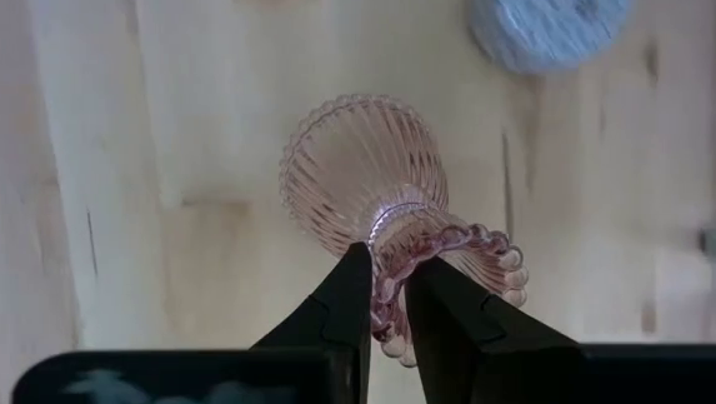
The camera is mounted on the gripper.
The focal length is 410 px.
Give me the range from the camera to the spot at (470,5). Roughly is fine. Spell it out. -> One hundred ninety-eight millimetres
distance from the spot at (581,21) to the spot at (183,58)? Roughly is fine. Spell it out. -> One hundred eighty millimetres
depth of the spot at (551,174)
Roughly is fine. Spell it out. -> Two hundred seventeen millimetres
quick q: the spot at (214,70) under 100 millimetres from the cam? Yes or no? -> No
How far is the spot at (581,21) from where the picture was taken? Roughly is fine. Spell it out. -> One hundred sixty-eight millimetres
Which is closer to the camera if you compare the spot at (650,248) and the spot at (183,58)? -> The spot at (183,58)
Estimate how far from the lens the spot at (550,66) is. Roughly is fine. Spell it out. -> One hundred eighty millimetres
